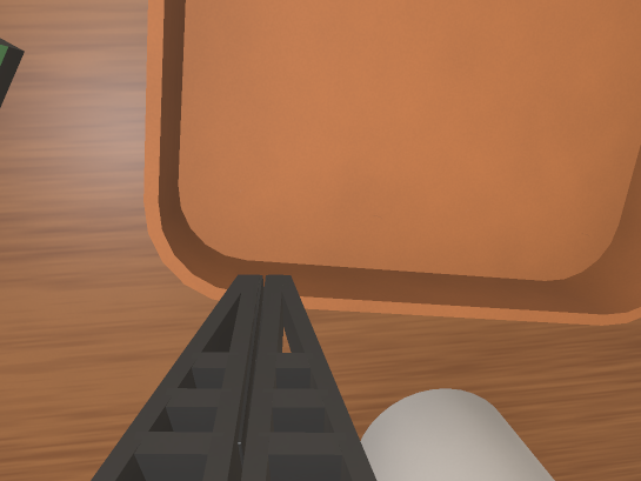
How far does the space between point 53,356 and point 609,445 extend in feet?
0.735

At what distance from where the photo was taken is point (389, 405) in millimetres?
178

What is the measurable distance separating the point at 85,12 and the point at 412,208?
0.383 feet

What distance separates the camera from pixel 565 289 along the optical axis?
0.160 metres

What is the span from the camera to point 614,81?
15.3 cm

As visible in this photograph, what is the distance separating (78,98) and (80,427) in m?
0.115

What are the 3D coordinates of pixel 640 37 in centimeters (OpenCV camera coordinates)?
(10.5, -6.7, 15.0)

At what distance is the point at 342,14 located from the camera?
136 mm

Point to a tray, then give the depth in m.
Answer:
(422, 128), 0.148 m

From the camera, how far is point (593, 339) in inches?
7.18

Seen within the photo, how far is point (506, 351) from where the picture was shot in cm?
17.9

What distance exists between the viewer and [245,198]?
0.147 metres

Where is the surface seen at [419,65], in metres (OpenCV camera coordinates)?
(0.031, -0.055, 0.143)

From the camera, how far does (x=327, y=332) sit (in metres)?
0.166

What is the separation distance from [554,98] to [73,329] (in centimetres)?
17.9
